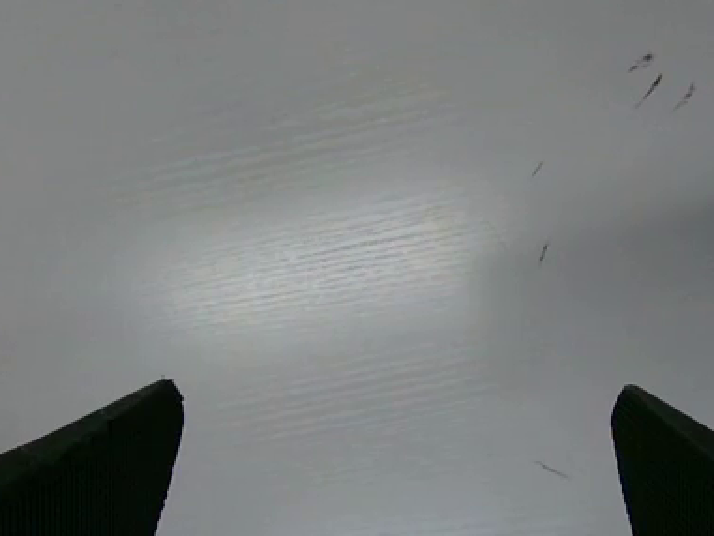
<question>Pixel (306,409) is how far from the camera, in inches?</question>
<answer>13.9 inches</answer>
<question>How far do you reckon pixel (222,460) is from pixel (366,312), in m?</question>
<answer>0.108 meters</answer>
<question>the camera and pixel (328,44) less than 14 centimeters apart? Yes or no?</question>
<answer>no</answer>
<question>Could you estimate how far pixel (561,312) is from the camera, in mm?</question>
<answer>313 millimeters</answer>
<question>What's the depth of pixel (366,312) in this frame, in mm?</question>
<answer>340 millimeters</answer>
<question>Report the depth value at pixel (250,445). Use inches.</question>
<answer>14.3 inches</answer>
